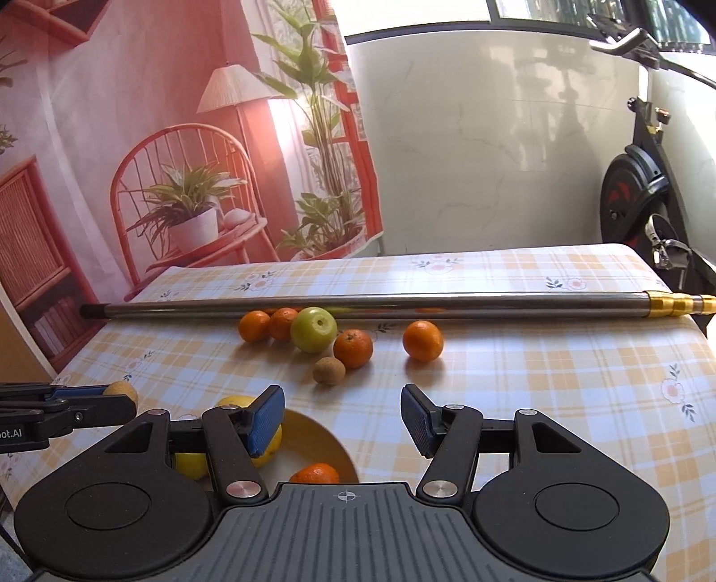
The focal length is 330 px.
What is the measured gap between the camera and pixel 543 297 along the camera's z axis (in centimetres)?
29.7

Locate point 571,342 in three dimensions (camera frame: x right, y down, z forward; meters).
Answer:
(0.223, 0.029, 0.272)

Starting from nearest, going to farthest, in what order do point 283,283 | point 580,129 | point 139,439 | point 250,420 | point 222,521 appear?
point 222,521
point 139,439
point 250,420
point 283,283
point 580,129

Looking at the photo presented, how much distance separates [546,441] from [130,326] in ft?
1.961

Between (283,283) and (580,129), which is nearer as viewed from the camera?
(283,283)

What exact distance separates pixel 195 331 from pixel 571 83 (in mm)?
1506

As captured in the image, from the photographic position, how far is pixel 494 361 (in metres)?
0.283

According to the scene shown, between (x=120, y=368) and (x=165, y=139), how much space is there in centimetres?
58.2

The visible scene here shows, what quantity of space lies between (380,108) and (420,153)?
24.8 cm

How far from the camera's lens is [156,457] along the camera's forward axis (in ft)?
0.199

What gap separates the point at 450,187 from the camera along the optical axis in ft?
4.185

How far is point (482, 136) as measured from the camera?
43.85 inches

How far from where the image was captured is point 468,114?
3.537 feet

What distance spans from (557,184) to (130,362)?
5.018 ft

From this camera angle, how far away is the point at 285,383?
0.323 meters

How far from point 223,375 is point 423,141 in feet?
3.999

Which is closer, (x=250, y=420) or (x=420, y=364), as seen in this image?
(x=250, y=420)

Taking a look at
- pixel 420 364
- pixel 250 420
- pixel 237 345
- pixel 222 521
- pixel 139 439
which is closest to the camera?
pixel 222 521

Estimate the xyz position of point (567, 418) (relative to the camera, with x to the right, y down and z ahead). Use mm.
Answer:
(178, 83, 213)

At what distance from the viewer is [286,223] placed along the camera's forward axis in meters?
1.003

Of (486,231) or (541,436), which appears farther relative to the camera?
(486,231)

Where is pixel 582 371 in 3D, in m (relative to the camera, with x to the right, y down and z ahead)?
(0.216, 0.052, 0.242)

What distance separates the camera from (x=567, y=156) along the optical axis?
1.037 m
